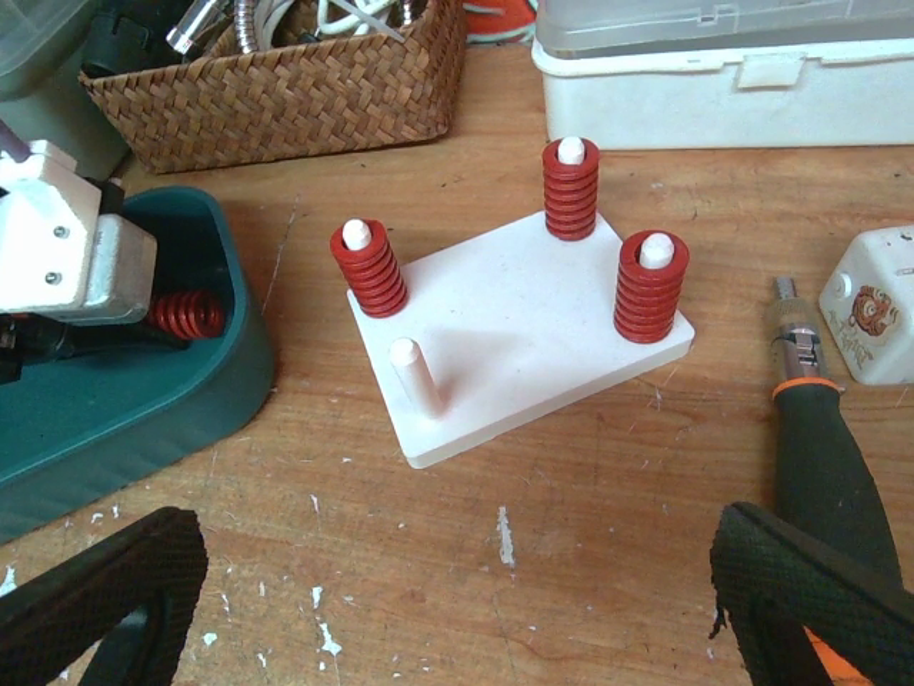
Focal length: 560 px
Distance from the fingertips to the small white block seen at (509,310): 22.0 centimetres.
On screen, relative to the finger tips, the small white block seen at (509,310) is higher.
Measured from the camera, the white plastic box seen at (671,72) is 32.3 centimetres away.
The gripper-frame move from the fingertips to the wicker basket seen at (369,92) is 6.4 centimetres to the left, 5.4 centimetres up and 33.9 centimetres forward.
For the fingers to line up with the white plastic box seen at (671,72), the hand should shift 12.3 centimetres to the right.
